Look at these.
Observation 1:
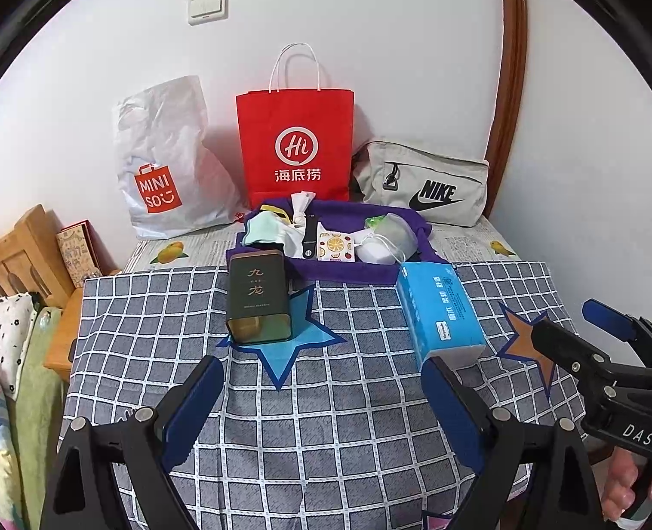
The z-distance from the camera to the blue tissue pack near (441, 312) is 312 millimetres.
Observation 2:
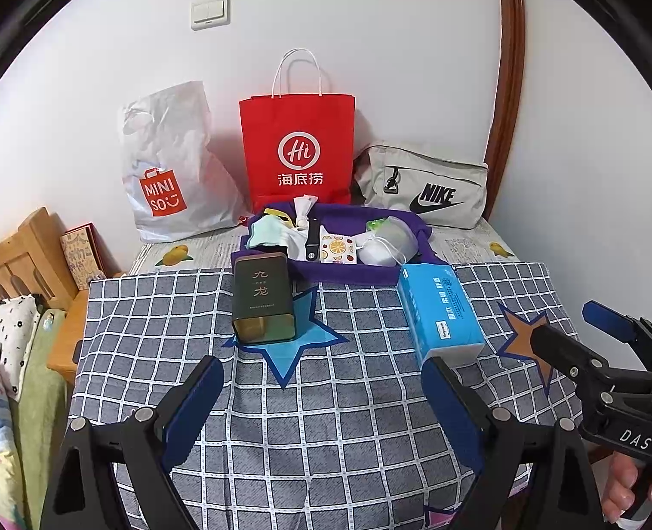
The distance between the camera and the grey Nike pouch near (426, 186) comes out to 554 millimetres.
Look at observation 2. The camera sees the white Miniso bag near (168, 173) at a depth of 399 millimetres.
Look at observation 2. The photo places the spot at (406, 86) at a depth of 546 millimetres.
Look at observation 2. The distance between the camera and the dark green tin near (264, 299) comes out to 327 millimetres.
